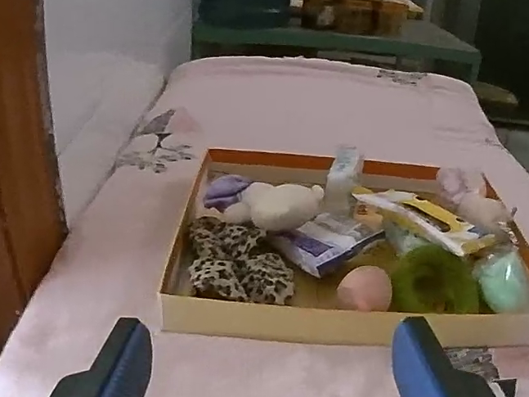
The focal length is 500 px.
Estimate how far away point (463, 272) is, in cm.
36.3
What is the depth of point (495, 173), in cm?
60.2
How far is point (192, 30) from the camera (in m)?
1.250
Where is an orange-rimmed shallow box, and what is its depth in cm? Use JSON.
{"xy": [313, 317], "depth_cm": 31.8}
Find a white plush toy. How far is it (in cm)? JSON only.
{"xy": [268, 205], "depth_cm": 37.1}
